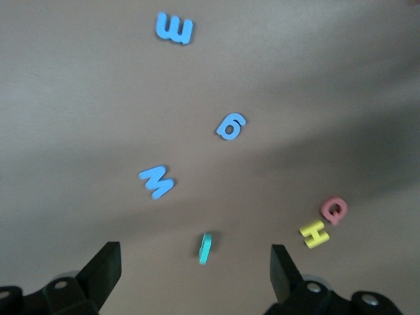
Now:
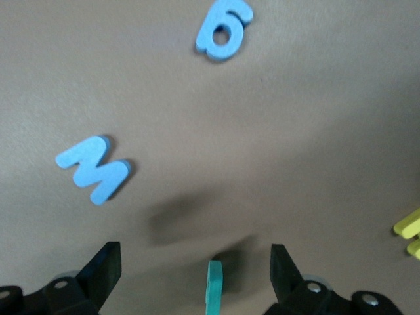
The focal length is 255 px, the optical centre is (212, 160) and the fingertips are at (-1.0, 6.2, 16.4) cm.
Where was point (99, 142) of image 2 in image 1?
[162, 169]
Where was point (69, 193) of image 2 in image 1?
[140, 191]
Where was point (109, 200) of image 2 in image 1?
[160, 197]
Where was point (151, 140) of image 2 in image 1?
[186, 170]
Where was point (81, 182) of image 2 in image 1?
[148, 187]
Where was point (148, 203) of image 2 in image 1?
[179, 200]
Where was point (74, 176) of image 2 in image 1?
[145, 184]
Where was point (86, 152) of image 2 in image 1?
[154, 173]
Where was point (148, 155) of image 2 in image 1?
[183, 177]
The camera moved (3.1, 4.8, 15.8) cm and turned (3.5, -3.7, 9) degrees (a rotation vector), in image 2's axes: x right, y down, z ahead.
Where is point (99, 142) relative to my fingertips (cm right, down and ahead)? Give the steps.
Same point in image 1: (162, 169)
Lens distortion: small
Corrected for the turn = (162, 169) rotated by (-3.5, 3.7, -9) degrees = (182, 191)
Shift in x = 182 - 99 = 83 px
Pixels from centre = 182 - 212 = -30 px
Depth = (focal length * move right - pixels from centre * move ahead) / shift = (255 * 3.1 - (-30) * 15.8) / 83 = (790.5 - (-474)) / 83 = 1264.5 / 83 = 15.2 cm
Right of the camera = (x - centre x) * depth / focal length = (99 - 212) * 15.2 / 255 = -6.7 cm
Down from the camera = (y - centre y) * depth / focal length = (142 - 160) * 15.2 / 255 = -1.1 cm
From the fingertips = (right, down, depth) - fingertips = (-6.7, -1.1, 15.2) - (-1.0, 6.2, 16.4) = (-5.7, -7.3, -1.2) cm
Is that point where the fingertips would close? no
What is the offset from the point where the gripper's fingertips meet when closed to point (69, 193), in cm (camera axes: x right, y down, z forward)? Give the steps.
Same point in image 1: (140, 191)
Lens distortion: small
Corrected for the turn = (140, 191) rotated by (-3.5, 3.7, -9) degrees = (164, 216)
Shift in x = 164 - 69 = 95 px
Pixels from centre = 164 - 212 = -48 px
Depth = (focal length * move right - pixels from centre * move ahead) / shift = (255 * 3.1 - (-48) * 15.8) / 95 = (790.5 - (-758.4)) / 95 = 1548.9 / 95 = 16.3 cm
Right of the camera = (x - centre x) * depth / focal length = (69 - 212) * 16.3 / 255 = -9.1 cm
Down from the camera = (y - centre y) * depth / focal length = (193 - 160) * 16.3 / 255 = 2.1 cm
From the fingertips = (right, down, depth) - fingertips = (-9.1, 2.1, 16.3) - (-1.0, 6.2, 16.4) = (-8.1, -4.1, -0.1) cm
Is that point where the fingertips would close? no
